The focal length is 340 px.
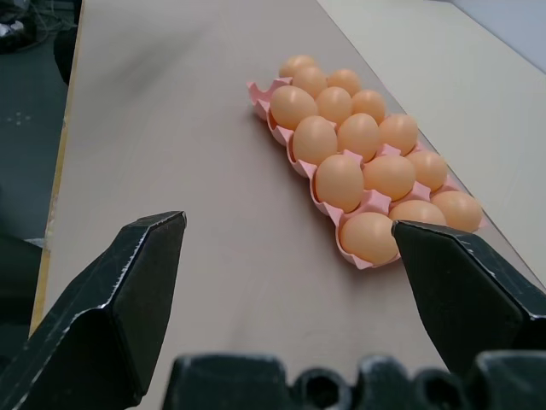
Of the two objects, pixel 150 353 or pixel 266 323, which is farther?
pixel 266 323

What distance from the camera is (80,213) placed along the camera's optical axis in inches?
9.63

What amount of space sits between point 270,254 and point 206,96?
0.205 m

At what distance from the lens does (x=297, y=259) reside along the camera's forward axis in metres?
0.252

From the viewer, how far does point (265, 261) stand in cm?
24.4

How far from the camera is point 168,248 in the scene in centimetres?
8.5

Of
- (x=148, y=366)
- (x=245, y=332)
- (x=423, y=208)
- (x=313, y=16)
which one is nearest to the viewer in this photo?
(x=148, y=366)

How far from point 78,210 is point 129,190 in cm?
3.9

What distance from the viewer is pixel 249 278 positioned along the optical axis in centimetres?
23.2

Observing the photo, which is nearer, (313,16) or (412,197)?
(412,197)

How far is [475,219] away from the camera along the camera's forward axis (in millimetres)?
271

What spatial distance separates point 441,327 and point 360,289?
17.2 centimetres

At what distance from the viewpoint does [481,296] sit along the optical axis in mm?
65

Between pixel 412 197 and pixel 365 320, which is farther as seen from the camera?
pixel 412 197

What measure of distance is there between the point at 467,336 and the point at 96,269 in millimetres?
75

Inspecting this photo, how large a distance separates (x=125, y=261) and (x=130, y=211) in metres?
0.204

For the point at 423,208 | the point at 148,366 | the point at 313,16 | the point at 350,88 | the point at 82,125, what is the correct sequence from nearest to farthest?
the point at 148,366, the point at 423,208, the point at 82,125, the point at 350,88, the point at 313,16

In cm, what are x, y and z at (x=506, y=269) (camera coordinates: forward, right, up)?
(6.5, 4.6, -1.3)

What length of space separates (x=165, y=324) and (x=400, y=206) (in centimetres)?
22.6

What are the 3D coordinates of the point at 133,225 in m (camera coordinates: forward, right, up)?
(0.076, -0.030, -0.005)

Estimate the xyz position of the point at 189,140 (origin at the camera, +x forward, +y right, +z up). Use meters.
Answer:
(0.316, -0.074, 0.059)

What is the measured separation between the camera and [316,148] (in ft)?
0.928

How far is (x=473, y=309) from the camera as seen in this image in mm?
67
